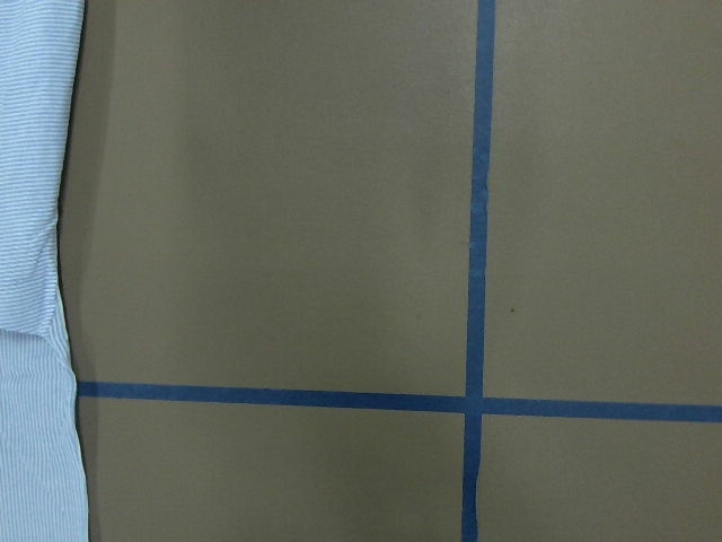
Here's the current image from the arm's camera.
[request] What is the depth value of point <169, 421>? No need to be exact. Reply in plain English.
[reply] The camera is 32 cm from point <169, 421>.
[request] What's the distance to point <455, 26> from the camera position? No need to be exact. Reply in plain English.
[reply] 30 cm.
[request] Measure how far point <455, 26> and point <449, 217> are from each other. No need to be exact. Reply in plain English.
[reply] 11 cm
